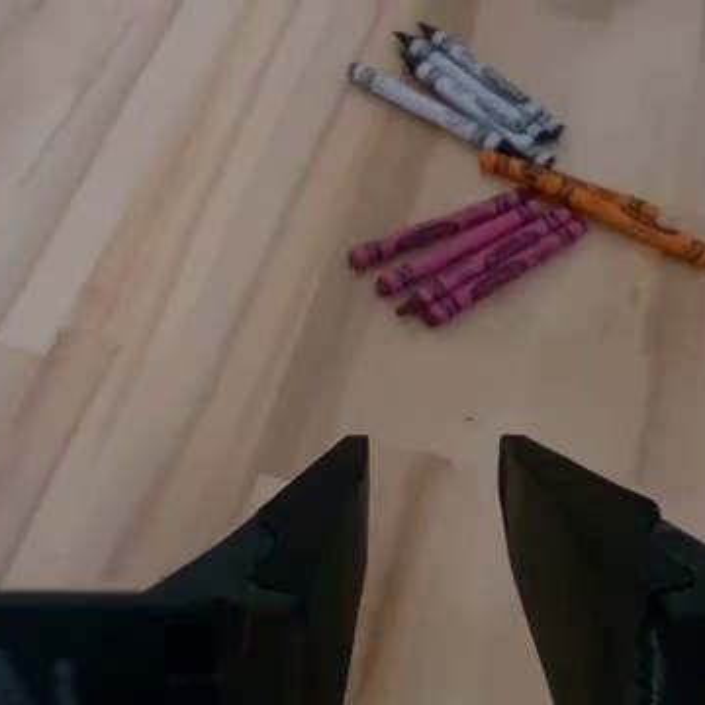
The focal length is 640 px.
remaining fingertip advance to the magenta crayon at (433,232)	174 mm
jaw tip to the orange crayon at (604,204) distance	201 mm
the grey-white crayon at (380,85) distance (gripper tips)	237 mm
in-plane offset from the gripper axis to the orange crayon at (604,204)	82 mm right, 25 mm up
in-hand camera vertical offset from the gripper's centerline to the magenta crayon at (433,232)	14 mm up
